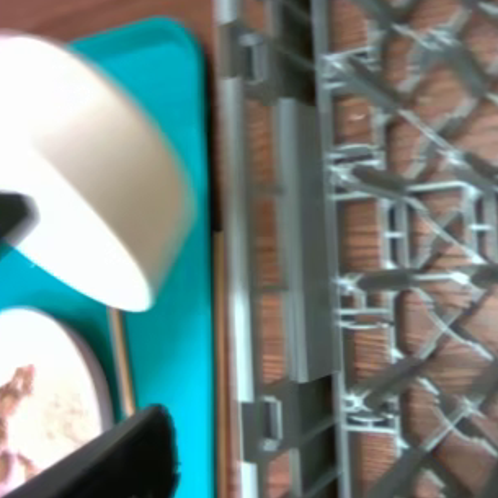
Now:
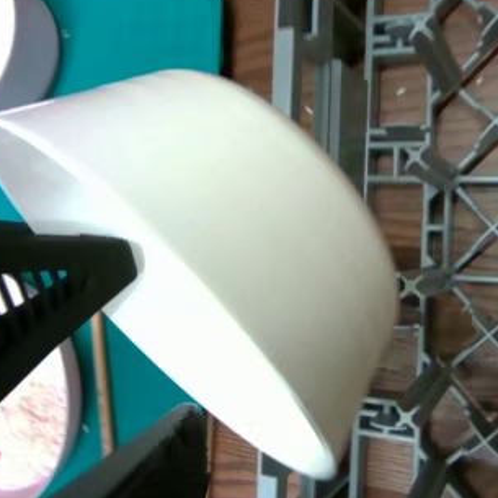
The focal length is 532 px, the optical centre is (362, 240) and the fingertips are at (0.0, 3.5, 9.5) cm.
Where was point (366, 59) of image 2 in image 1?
[318, 94]
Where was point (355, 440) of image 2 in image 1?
[342, 434]
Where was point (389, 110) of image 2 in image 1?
[349, 135]
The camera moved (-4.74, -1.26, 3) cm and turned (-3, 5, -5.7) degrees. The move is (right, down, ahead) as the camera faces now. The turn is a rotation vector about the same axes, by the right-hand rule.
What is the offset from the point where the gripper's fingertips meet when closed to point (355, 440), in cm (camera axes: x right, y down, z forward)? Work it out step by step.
Match in image 1: (342, 434)
Lens distortion: small
Without the rotation = (342, 434) rotated by (3, -5, 5.7) degrees = (278, 399)
Shift in x = 278 − 355 = -77 px
Pixels from centre = 278 − 362 = -84 px
Depth = (focal length × move right − pixels from centre × move ahead) / shift = (532 × (-4.74) − (-84) × 3) / (-77) = (-2521.68 − (-252)) / (-77) = -2269.68 / (-77) = 29.5 cm
Right of the camera = (x − centre x) × depth / focal length = (355 − 362) × 29.5 / 532 = -0.4 cm
Down from the camera = (y − centre y) × depth / focal length = (440 − 240) × 29.5 / 532 = 11.1 cm
From the fingertips = (right, down, depth) − fingertips = (-0.4, 11.1, 29.5) − (0.0, 3.5, 9.5) = (-0.4, 7.6, 20.0) cm
Between the fingers? no
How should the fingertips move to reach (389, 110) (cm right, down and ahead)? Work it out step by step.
Match in image 1: (349, 135)
Lens distortion: small
Without the rotation = (349, 135) rotated by (3, -5, 5.7) degrees = (314, 102)
Shift in x = 314 − 389 = -75 px
Pixels from centre = 314 − 362 = -48 px
Depth = (focal length × move right − pixels from centre × move ahead) / shift = (532 × (-4.74) − (-48) × 3) / (-75) = (-2521.68 − (-144)) / (-75) = -2377.68 / (-75) = 31.7 cm
Right of the camera = (x − centre x) × depth / focal length = (389 − 362) × 31.7 / 532 = 1.6 cm
Down from the camera = (y − centre y) × depth / focal length = (110 − 240) × 31.7 / 532 = -7.7 cm
From the fingertips = (right, down, depth) − fingertips = (1.6, -7.7, 31.7) − (0.0, 3.5, 9.5) = (1.6, -11.2, 22.2) cm
Between the fingers? no
